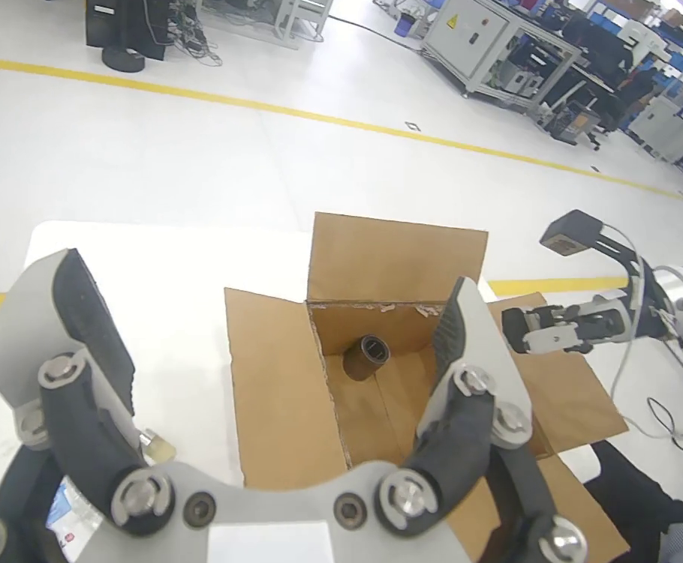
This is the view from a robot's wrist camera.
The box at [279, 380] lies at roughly 14.5 inches from the camera.
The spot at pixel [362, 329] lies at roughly 22.7 inches from the camera.
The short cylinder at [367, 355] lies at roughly 22.5 inches from the camera.
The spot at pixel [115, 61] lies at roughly 72.3 inches from the camera.
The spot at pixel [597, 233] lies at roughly 15.5 inches from the camera.
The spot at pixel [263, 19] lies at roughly 127.8 inches from the camera.
